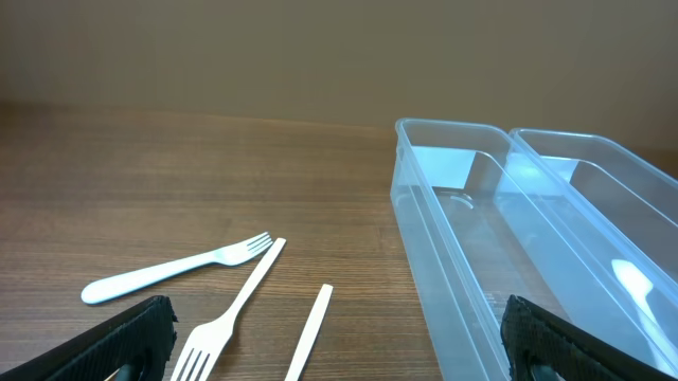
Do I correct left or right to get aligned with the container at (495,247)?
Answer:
Right, no doubt.
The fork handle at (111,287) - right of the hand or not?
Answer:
No
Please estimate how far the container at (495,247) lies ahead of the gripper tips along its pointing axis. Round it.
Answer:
Roughly 0.24m ahead of the tips.
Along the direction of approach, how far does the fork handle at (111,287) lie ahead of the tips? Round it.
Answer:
Still 0.15m.
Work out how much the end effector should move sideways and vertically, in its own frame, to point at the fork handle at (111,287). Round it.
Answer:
Shift 0.19m left and 0.12m down.
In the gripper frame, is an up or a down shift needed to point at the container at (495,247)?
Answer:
It's down in the gripper's frame.
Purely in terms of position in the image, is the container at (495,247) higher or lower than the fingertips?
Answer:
In the image, the container at (495,247) appears higher than the fingertips.
